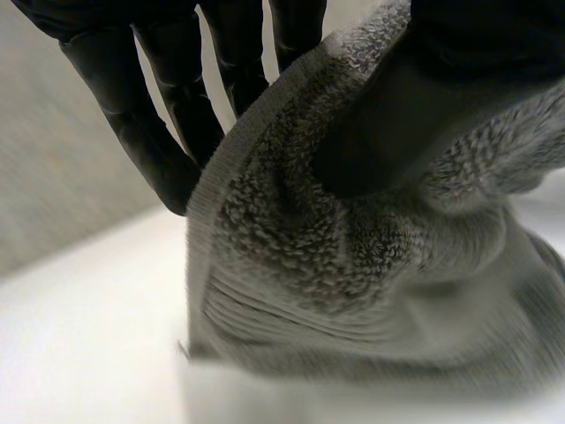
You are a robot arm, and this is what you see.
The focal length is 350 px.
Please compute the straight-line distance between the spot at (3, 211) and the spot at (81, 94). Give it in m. 0.241
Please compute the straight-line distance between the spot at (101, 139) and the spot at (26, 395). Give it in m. 0.430
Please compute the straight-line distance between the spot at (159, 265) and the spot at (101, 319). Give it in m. 0.108
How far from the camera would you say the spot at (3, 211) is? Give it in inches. 23.2
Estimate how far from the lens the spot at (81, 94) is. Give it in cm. 59.0
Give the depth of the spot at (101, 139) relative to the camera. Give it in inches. 24.5
